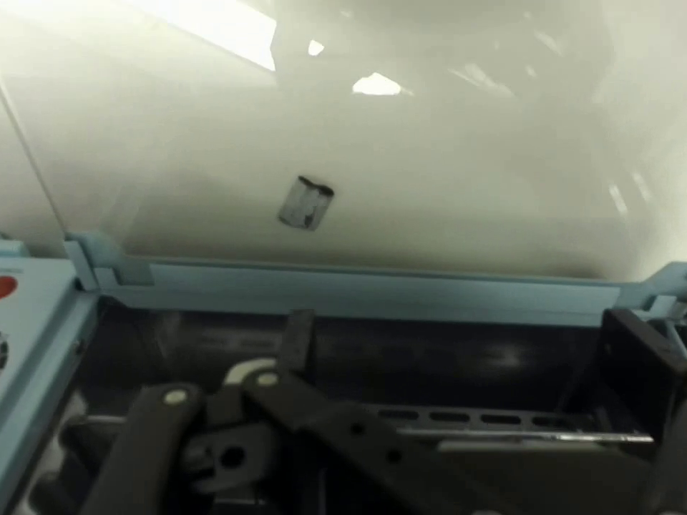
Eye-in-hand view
### If you measured from the camera, would point column 449, row 236 or point column 557, row 40 be closer?
a: point column 557, row 40
b: point column 449, row 236
a: point column 557, row 40

### If you measured from the camera, would point column 662, row 368 or point column 292, row 124 be closer?
a: point column 292, row 124
b: point column 662, row 368
b: point column 662, row 368

### If you measured from the camera, would point column 278, row 365 or point column 235, row 130 be closer?
a: point column 278, row 365
b: point column 235, row 130
a: point column 278, row 365

### Depth to point column 247, row 79, please.
a: 0.96 m
b: 0.21 m
c: 0.45 m
b: 0.21 m

### How far is point column 557, row 40 located from point column 662, row 368?
a: 0.12 m
b: 0.03 m
c: 0.06 m
d: 0.25 m
a: 0.12 m

